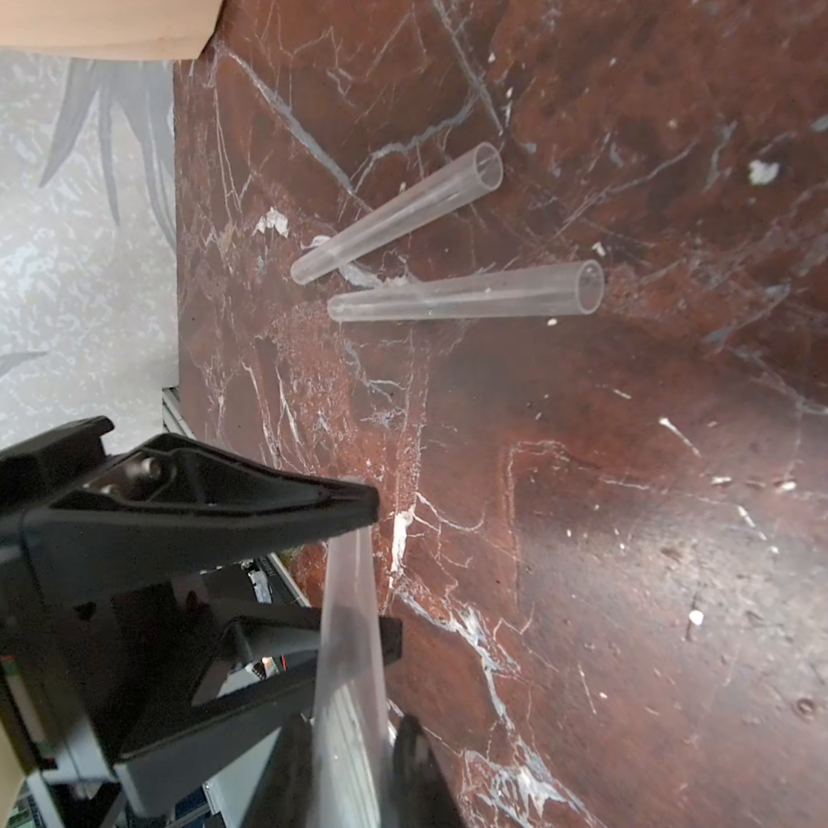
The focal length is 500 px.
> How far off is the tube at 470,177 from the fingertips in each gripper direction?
Right by 4.3 cm, then up by 8.9 cm, then forward by 14.1 cm.
